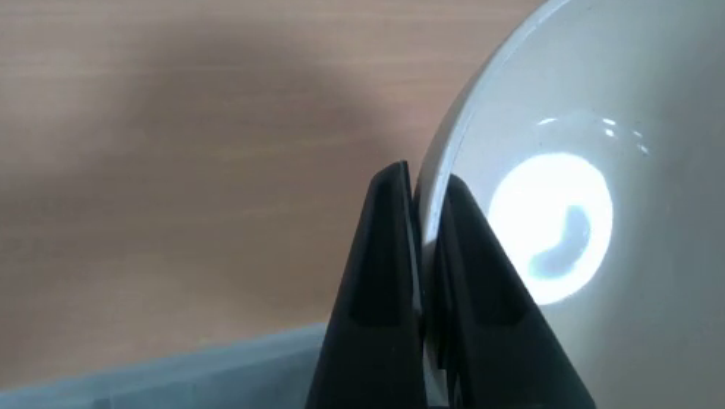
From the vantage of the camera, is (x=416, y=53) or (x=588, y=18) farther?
(x=416, y=53)

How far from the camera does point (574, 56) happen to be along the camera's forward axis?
0.438 ft

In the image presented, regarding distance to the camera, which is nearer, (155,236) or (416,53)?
(155,236)

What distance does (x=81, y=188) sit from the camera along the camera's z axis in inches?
8.26

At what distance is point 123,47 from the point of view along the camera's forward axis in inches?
9.56

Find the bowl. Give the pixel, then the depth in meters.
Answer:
(649,156), 0.157 meters

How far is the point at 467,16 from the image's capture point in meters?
0.311

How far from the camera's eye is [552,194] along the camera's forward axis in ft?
0.528

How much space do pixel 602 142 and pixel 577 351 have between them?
0.071 metres

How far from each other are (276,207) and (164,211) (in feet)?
0.158

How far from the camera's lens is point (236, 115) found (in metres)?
0.242

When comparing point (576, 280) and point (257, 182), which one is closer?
point (576, 280)

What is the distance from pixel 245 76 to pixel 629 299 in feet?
0.671

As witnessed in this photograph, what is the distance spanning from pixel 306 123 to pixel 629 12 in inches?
6.35

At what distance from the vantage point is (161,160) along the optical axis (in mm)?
223

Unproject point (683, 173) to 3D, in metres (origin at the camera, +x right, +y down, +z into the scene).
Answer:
(0.109, -0.010, 0.156)

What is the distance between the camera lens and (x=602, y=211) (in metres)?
0.165

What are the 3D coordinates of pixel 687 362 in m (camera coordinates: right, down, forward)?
(0.105, 0.051, 0.149)
